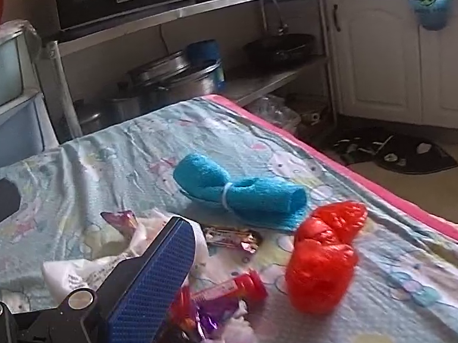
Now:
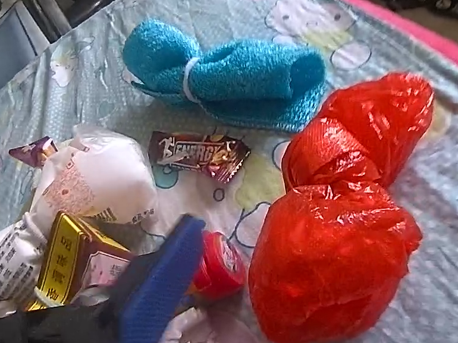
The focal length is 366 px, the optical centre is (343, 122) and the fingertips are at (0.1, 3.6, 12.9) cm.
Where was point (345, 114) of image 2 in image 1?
[323, 216]
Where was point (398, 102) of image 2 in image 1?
[349, 212]
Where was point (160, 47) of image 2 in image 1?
[207, 172]
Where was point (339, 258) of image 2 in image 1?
[324, 262]
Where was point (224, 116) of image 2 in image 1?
[246, 219]
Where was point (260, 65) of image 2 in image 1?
[274, 192]
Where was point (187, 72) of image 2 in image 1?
[225, 190]
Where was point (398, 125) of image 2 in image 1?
[349, 222]
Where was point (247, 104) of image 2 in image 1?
[262, 213]
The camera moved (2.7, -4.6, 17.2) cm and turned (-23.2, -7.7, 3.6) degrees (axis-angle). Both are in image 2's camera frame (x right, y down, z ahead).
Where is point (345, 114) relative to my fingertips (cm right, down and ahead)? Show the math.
Same point in image 1: (323, 216)
Lens distortion: too large to triangulate
Estimated depth ~ 15.8 cm
Right of the camera = (x - centre x) * depth / focal length = (345 - 343) * 15.8 / 366 = 0.1 cm
Down from the camera = (y - centre y) * depth / focal length = (114 - 122) * 15.8 / 366 = -0.3 cm
Offset = (right, down, depth) - fingertips = (0.1, -0.3, 15.8) - (0.1, 3.6, 12.9) = (0.0, -3.9, 2.9) cm
Would the fingertips close on that exact spot? no
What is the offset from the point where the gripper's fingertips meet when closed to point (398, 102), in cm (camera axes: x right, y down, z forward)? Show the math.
Same point in image 1: (349, 212)
Lens distortion: too large to triangulate
Estimated depth ~ 16.1 cm
Right of the camera = (x - centre x) * depth / focal length = (398 - 343) * 16.1 / 366 = 2.4 cm
Down from the camera = (y - centre y) * depth / focal length = (102 - 122) * 16.1 / 366 = -0.9 cm
Offset = (right, down, depth) - fingertips = (2.4, -0.9, 16.1) - (0.1, 3.6, 12.9) = (2.3, -4.5, 3.2) cm
Would the fingertips close on that exact spot? no
